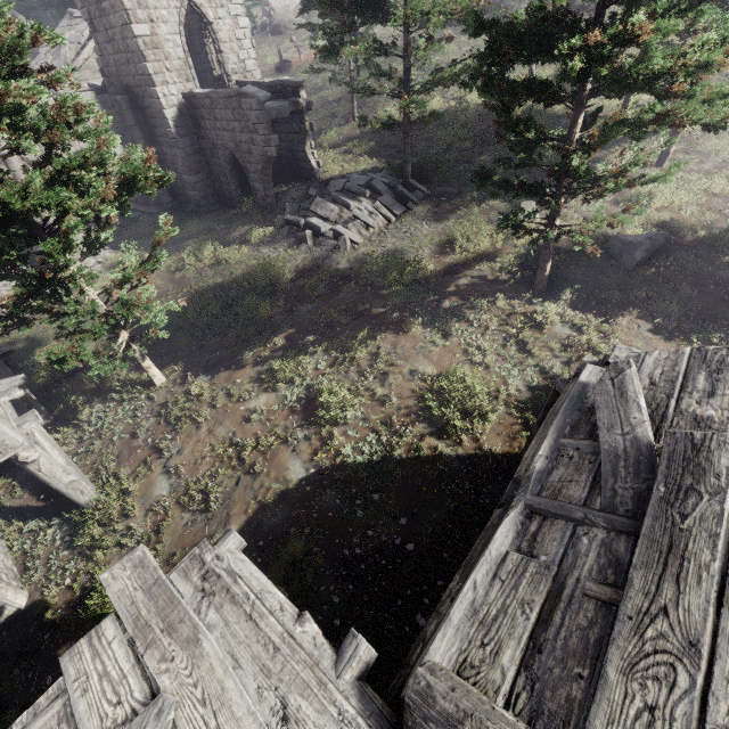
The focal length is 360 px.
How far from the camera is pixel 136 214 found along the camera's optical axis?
20938mm

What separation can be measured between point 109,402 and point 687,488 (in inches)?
551

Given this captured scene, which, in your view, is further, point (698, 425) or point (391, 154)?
point (391, 154)

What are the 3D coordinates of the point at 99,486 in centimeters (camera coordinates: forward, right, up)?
(949, -690, -319)

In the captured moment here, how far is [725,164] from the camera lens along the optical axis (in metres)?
15.2

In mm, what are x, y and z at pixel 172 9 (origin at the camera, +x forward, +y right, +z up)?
(16000, -8425, 15575)

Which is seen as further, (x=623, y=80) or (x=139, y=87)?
(x=139, y=87)

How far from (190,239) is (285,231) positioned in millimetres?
5739

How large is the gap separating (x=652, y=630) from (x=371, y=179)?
17.1 m

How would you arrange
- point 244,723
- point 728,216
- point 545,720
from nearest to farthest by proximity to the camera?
point 545,720
point 244,723
point 728,216

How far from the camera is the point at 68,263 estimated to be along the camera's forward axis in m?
7.38

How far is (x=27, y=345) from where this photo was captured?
49.2 ft

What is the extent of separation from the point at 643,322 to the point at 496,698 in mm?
10527

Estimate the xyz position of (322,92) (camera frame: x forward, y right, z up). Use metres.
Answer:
(30.42, -3.47, 22.67)

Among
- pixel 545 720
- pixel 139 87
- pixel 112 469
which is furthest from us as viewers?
pixel 139 87

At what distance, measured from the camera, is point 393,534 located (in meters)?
7.22

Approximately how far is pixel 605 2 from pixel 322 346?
9592mm

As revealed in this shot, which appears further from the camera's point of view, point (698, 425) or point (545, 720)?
point (698, 425)

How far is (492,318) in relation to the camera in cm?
1063

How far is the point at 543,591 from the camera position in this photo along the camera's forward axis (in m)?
2.84

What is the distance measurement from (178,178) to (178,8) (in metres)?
7.04

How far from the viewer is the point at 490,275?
1183cm

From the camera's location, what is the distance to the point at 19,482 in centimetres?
1041
